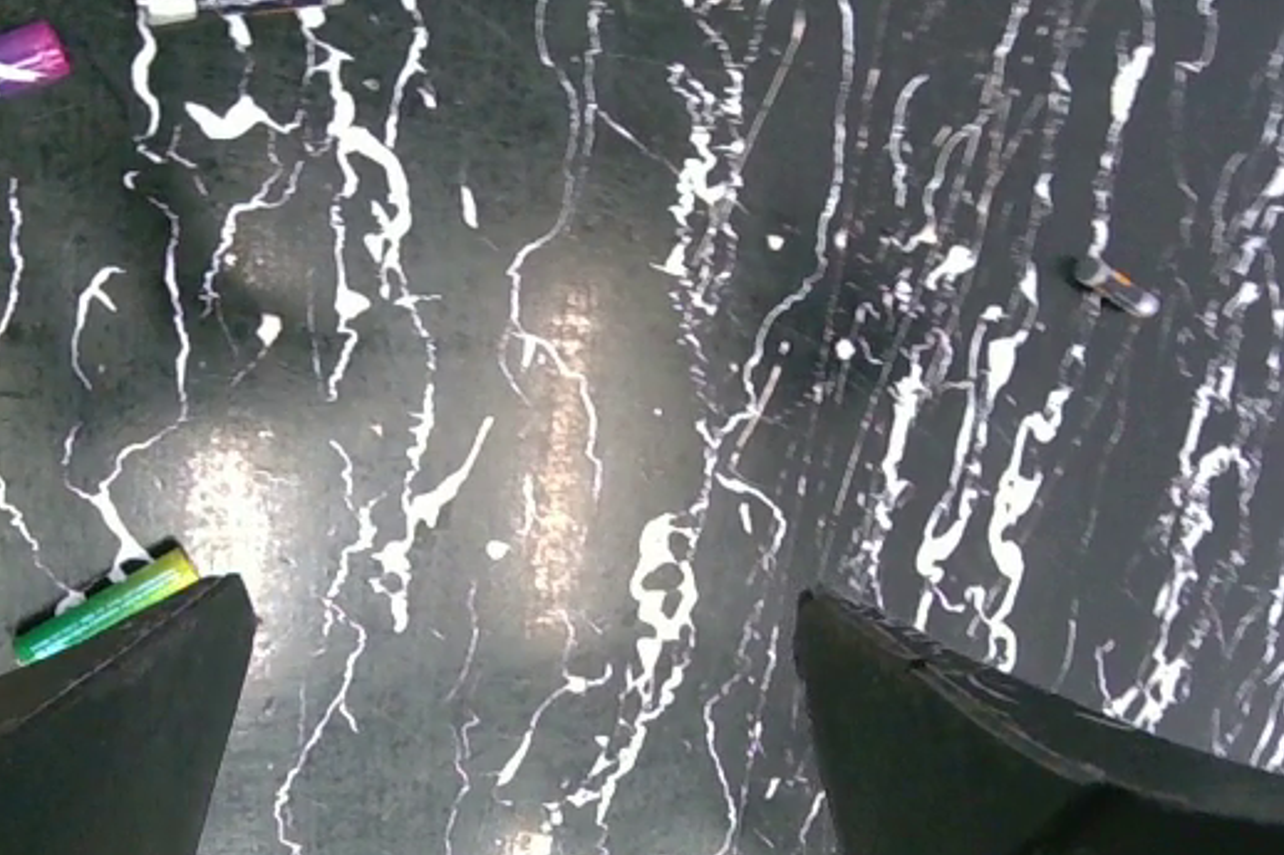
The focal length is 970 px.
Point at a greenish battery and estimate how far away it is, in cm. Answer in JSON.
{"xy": [164, 571], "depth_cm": 22.9}
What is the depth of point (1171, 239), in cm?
38.6
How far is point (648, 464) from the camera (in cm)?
29.6
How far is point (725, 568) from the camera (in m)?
0.322
